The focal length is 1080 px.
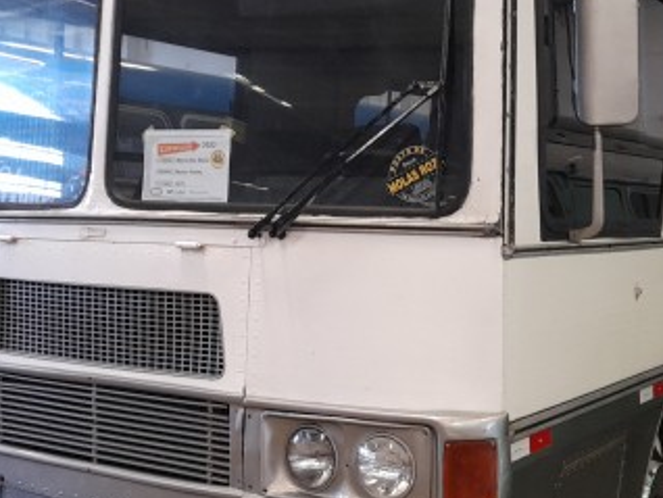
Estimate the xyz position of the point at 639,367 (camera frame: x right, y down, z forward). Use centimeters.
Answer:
(114, 44, 402)

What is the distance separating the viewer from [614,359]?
381cm

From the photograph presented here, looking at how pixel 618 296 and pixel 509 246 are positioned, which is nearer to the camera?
pixel 509 246

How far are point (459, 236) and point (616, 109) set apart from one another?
0.67 m

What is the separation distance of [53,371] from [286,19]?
140 cm

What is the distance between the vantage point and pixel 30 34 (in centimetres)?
385

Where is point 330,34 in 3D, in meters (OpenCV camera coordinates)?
(0.00, -0.65, 3.26)

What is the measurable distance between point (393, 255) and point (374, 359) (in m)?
0.30

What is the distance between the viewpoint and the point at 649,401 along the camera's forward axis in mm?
4112

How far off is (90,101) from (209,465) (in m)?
1.27

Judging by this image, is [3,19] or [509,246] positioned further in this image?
[3,19]

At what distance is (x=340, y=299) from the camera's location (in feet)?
10.2

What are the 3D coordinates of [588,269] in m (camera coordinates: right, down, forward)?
(0.85, 0.07, 3.56)

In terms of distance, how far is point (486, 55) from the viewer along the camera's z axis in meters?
3.04

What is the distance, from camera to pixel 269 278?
3221 mm

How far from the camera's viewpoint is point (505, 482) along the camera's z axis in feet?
9.81

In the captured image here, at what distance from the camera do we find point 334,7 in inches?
128

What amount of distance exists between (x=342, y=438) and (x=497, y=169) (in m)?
0.87

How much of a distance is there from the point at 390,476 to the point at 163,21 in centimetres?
162

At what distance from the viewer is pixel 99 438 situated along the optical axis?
3542 millimetres

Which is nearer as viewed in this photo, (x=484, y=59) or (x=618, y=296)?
(x=484, y=59)
